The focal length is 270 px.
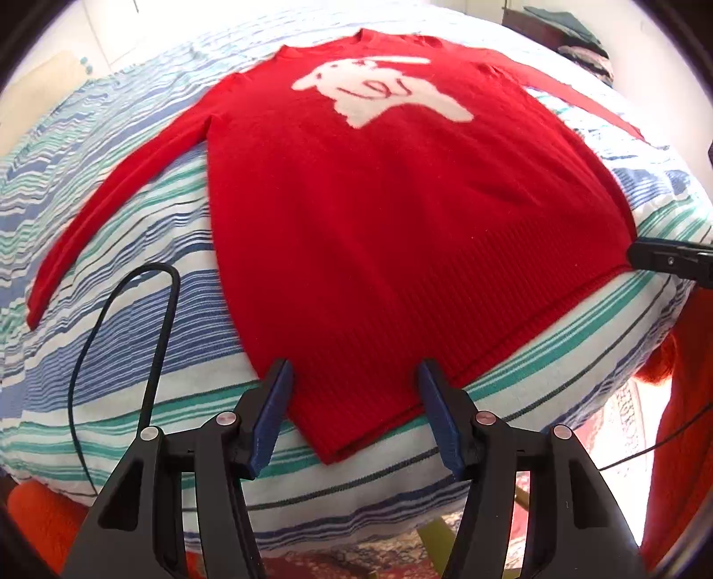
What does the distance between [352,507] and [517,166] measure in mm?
211

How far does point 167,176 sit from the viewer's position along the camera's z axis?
0.19m

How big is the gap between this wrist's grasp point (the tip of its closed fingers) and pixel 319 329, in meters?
0.03

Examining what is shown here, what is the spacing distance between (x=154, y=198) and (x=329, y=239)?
0.577 ft

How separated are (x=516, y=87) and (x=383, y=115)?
193 millimetres

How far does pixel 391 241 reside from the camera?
13.3 cm

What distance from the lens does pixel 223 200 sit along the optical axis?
0.514 ft

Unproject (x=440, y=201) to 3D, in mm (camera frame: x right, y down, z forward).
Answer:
(46, -50, 137)

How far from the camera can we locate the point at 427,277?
12.4 cm

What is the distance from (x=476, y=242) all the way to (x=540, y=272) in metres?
0.04

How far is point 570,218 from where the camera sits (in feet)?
0.43

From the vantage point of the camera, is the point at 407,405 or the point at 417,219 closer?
the point at 407,405

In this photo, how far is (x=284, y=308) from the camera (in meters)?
0.12

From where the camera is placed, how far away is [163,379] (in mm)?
118

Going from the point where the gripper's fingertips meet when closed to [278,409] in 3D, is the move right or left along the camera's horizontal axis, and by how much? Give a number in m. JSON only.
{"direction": "left", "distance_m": 0.026}

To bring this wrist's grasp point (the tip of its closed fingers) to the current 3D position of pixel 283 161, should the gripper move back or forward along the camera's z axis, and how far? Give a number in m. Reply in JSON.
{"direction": "forward", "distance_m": 0.029}

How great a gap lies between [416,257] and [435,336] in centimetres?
3.8

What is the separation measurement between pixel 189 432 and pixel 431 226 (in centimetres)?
13.5

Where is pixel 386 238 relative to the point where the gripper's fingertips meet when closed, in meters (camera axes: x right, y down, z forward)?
(0.016, -0.062, 0.003)

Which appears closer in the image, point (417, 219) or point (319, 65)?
point (417, 219)

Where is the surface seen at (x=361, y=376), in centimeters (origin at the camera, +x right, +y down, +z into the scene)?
(0.3, 3.4, 11.2)

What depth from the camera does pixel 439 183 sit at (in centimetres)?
14.2

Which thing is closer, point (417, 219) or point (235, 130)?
point (417, 219)

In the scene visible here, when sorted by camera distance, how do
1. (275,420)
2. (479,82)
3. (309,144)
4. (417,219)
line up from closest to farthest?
(275,420)
(417,219)
(309,144)
(479,82)

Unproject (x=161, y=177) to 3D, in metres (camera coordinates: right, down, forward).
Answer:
(-0.178, -0.108, 0.192)

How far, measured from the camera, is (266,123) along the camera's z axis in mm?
186

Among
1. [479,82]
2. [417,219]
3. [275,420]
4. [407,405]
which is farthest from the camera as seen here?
[479,82]
